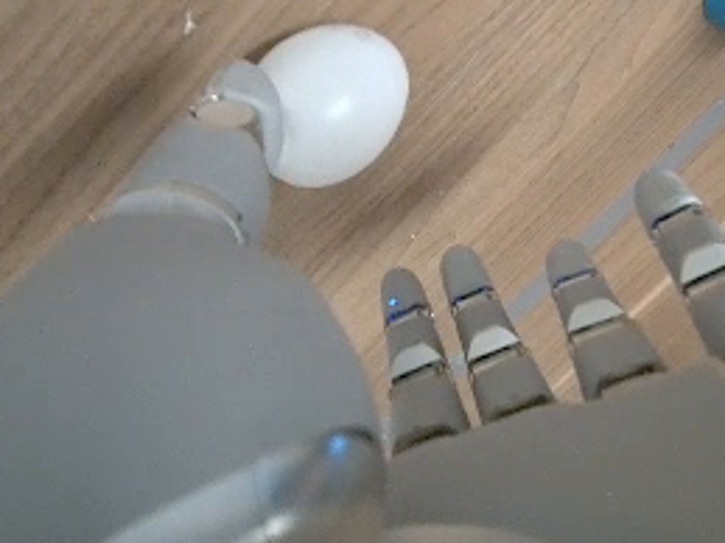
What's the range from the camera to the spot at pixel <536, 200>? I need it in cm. I'd say 30.1 cm.
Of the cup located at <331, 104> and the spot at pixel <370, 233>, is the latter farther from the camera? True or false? true
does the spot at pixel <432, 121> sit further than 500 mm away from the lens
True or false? false
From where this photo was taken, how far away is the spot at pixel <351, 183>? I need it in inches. 9.7 in, roughly.
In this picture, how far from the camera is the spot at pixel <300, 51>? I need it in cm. It's about 18.1 cm away.
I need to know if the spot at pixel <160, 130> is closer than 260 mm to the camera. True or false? true
